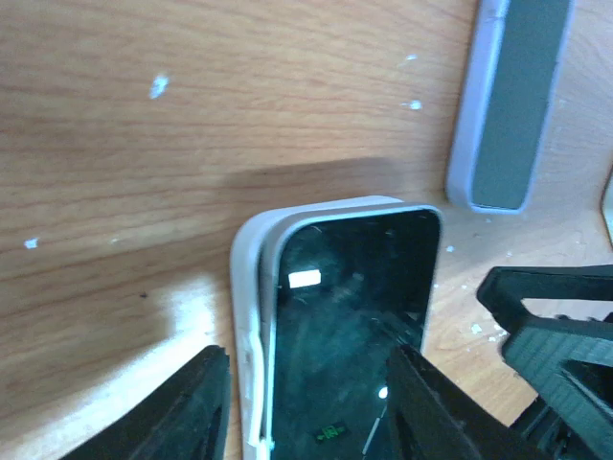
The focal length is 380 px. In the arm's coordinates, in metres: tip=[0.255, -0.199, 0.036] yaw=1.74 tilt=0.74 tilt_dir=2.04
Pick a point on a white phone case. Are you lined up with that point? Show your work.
White phone case: pixel (247, 287)
Going straight down, the gripper lands at: (275, 346)
Error right in the image ≈ -0.004 m
Error up in the image ≈ 0.016 m
Image right, in the arm's axes = (cos(yaw), sin(yaw)) = (cos(1.74), sin(1.74)) = (-0.168, 0.986)
Image up, in the arm's axes = (-sin(yaw), cos(yaw)) = (-0.986, -0.168)
Move = error right × image right + error up × image up = -0.004 × (-0.168, 0.986) + 0.016 × (-0.986, -0.168) = (-0.015, -0.007) m
Goal = tip + move = (0.255, -0.199) + (-0.015, -0.007) = (0.240, -0.206) m
Length of the move = √((-0.015)² + (-0.007)²) = 0.017 m
Lined up (within 0.02 m)? 0.017 < 0.02, so yes
